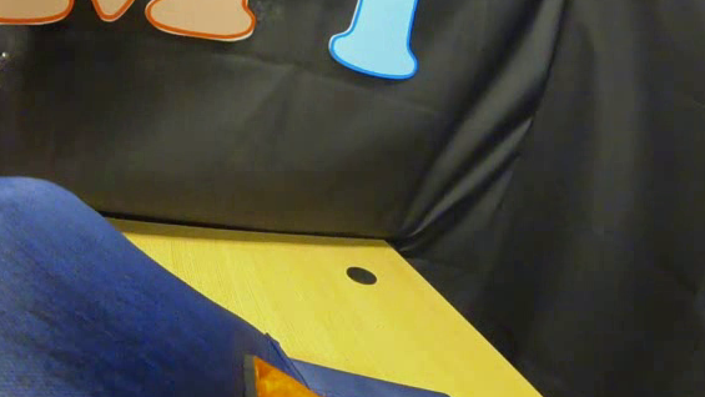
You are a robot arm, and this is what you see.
Depth-wise, pixel (29,136) or pixel (196,150): which comes first?
pixel (29,136)
Can you tell how far pixel (70,174) is from the camera, in meters? Leave out the unit.
0.451
Given pixel (559,345) and pixel (85,180), return the one farther from the camera.
pixel (559,345)
Say which is nearer to the lens: pixel (256,127) or pixel (453,184).
pixel (256,127)
Please determine how far apart pixel (70,174) and pixel (453,184) are. I need it in meters. Leave out the unit.
0.718
How far is pixel (559,345) located from pixel (85,180), in meters? Leave out the unit.
1.087
